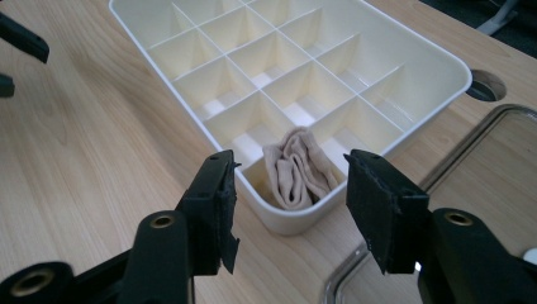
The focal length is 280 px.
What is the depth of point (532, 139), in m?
0.264
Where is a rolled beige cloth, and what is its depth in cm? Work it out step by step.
Pixel: (298, 167)
Edge pixels: (271, 185), (325, 153)
Apparent size = √((325 - 271)² + (185 - 153)²) = 63 px
True size ≈ 4.6 cm
Distance from the camera = focal length · true size / apparent size = 280 · 4.6 / 63 = 20.4 cm
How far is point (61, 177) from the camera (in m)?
0.259
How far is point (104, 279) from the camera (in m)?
0.062
